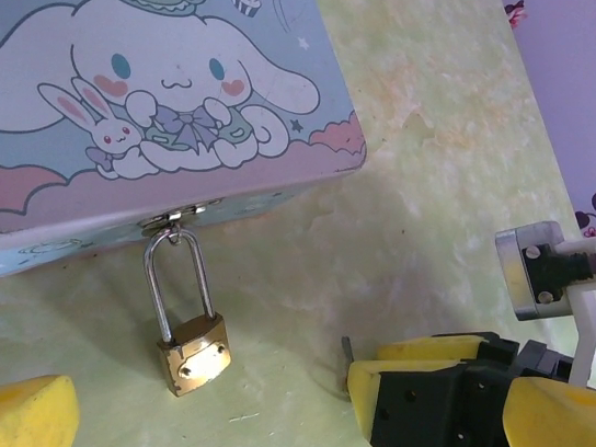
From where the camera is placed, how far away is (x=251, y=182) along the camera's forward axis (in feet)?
0.492

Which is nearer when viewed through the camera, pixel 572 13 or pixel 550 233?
pixel 550 233

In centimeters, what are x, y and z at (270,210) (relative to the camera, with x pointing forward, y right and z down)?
(24.6, -1.6, -0.7)

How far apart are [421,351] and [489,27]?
17.61 inches

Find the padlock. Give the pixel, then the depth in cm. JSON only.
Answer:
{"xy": [194, 353], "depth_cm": 17.6}

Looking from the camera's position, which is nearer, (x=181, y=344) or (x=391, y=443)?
(x=181, y=344)

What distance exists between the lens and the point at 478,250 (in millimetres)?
374

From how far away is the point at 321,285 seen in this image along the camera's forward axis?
0.255m

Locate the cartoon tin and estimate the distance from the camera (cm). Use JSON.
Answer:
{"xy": [100, 118], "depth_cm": 12.2}

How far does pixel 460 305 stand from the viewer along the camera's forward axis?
1.104 feet

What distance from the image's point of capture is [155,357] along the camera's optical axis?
0.185m

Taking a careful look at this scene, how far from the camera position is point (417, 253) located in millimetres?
321

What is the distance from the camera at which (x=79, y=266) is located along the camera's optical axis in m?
0.176

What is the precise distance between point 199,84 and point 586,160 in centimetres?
60.2

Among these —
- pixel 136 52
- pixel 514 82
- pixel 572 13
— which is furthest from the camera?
pixel 572 13

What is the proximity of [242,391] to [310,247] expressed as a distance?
9.2 cm

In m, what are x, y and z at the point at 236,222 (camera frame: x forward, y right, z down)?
(0.230, -0.033, 0.000)

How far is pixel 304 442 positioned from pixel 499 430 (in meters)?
0.095

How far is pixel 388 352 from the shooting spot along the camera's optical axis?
257 millimetres
